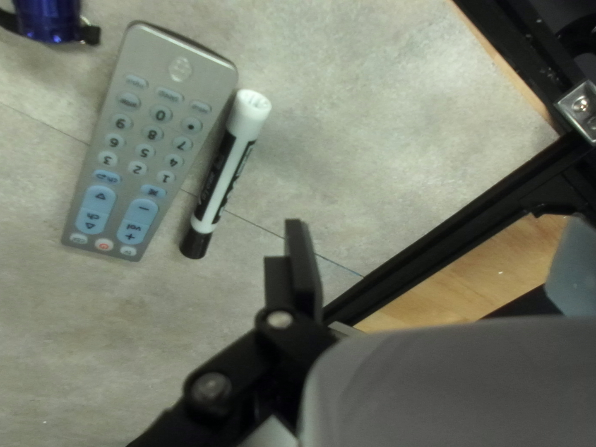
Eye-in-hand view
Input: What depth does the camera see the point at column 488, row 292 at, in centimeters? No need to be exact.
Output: 39 cm
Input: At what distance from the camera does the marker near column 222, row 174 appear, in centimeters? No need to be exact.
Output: 24 cm
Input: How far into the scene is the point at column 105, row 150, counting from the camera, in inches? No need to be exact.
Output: 8 in
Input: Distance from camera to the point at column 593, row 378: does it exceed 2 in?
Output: yes
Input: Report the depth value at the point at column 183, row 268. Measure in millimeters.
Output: 321 mm
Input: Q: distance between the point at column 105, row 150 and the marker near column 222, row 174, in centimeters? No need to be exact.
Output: 6 cm
